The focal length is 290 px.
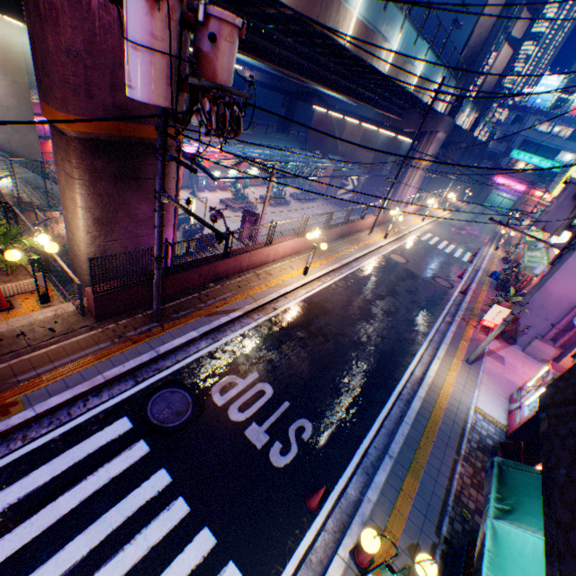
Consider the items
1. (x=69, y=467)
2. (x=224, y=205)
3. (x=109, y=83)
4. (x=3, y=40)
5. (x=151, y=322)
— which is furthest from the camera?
(x=224, y=205)

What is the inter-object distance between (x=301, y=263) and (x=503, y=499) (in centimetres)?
1180

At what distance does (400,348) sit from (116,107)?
12.3m

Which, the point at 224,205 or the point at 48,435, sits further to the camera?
the point at 224,205

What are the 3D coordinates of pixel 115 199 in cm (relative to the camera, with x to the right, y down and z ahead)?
(-511, -263, 855)

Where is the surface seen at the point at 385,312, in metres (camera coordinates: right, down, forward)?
(4.68, 1.18, 13.79)

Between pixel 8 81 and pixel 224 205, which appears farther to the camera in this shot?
pixel 224 205

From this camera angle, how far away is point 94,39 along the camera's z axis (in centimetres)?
632

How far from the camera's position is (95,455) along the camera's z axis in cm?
601

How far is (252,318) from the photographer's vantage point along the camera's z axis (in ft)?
35.5

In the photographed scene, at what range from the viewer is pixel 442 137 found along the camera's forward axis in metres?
30.1

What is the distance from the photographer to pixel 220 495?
19.9 feet

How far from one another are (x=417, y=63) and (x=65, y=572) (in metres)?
27.2

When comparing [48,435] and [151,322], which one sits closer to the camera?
[48,435]

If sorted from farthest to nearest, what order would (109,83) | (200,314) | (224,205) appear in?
(224,205), (200,314), (109,83)

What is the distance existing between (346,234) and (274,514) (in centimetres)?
1673

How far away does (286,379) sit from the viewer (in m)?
8.98

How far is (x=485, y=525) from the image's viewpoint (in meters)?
4.18

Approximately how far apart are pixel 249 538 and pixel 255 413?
2625 millimetres

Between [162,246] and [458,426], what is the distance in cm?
1038

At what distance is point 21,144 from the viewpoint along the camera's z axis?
1905 centimetres

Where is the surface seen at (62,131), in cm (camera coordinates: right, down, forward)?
(-559, -387, 714)

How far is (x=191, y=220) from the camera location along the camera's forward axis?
22031 millimetres
